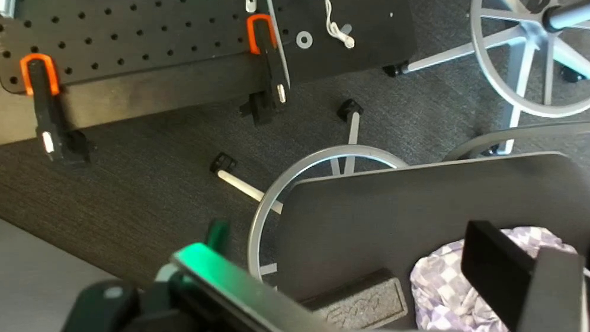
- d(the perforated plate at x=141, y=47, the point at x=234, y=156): 0.84 metres
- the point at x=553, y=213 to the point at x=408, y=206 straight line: 0.19 metres
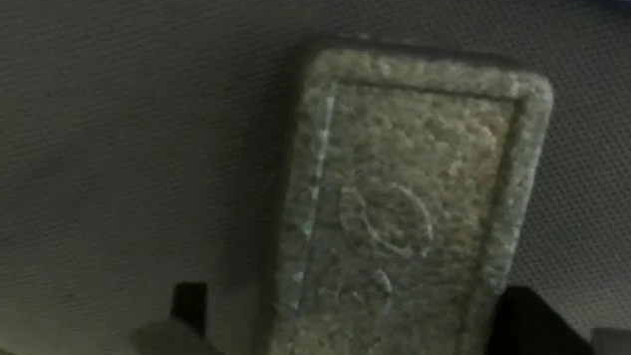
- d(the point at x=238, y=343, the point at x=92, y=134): 0.07 metres
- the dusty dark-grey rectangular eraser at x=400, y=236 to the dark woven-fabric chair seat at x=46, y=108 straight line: 0.09 metres
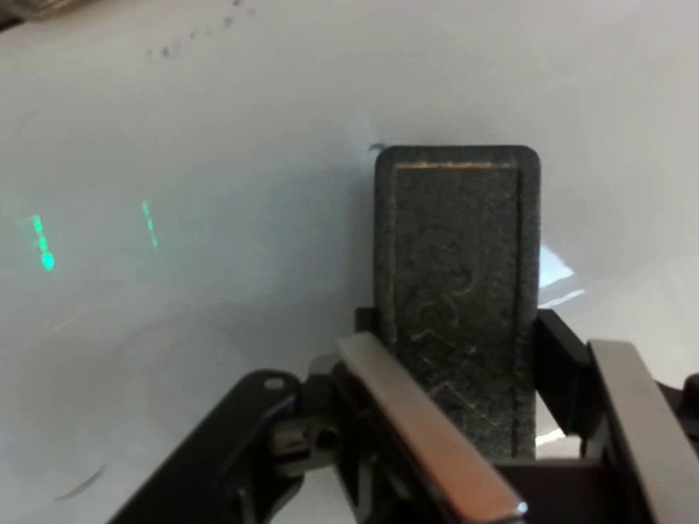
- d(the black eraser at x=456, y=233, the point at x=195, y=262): 0.10 metres
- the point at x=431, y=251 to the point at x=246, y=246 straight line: 0.08 metres
